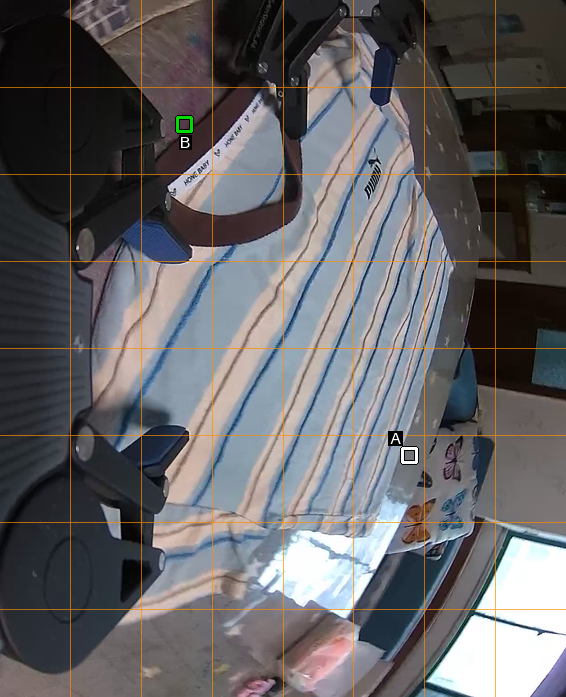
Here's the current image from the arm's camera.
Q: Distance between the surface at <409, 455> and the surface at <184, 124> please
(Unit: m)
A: 0.51 metres or so.
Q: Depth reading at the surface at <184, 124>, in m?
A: About 0.15 metres from the camera.
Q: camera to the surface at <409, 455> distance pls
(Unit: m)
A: About 0.48 metres from the camera.
